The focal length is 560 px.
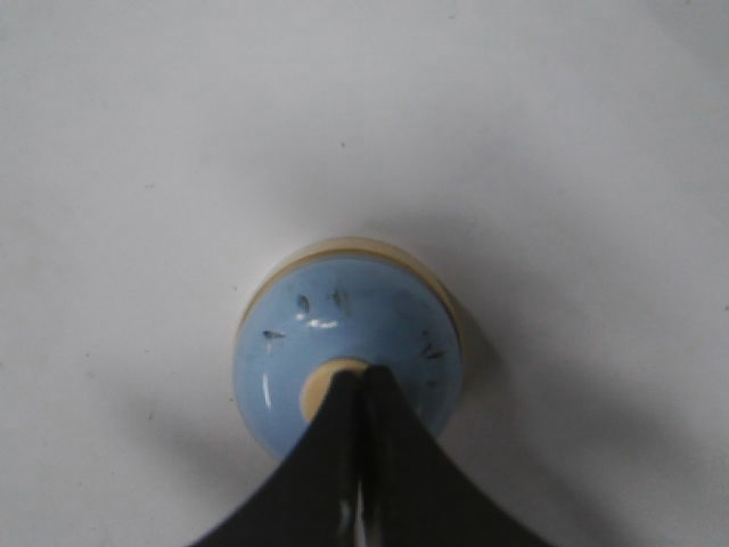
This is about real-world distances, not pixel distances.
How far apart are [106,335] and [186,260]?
0.105ft

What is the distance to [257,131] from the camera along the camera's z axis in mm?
151

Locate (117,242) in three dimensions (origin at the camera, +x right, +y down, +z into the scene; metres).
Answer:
(-0.067, -0.005, 0.156)

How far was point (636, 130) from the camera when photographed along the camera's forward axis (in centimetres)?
14.9

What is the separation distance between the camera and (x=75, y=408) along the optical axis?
164 millimetres

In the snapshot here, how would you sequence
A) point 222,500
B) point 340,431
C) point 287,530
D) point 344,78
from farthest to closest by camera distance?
point 222,500 → point 344,78 → point 340,431 → point 287,530

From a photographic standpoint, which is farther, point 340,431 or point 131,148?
point 131,148

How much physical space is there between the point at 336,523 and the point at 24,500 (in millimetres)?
149

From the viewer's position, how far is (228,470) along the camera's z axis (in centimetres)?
16.7

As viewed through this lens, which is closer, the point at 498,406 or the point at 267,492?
the point at 267,492

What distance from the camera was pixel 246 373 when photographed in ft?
0.423

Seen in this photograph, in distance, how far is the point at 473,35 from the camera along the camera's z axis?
146mm

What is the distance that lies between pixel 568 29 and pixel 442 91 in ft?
0.116

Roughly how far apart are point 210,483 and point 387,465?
0.108 meters

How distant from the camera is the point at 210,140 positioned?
15.1 centimetres

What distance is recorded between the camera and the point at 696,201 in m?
0.152

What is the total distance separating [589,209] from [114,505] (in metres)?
0.162

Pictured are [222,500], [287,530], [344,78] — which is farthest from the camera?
[222,500]

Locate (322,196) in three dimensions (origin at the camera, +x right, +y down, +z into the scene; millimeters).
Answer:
(-10, -17, 153)

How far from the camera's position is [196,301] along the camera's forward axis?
0.159 metres

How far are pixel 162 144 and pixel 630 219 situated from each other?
0.128 metres

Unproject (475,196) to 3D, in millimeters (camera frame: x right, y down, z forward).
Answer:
(31, -17, 153)

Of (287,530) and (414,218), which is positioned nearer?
(287,530)
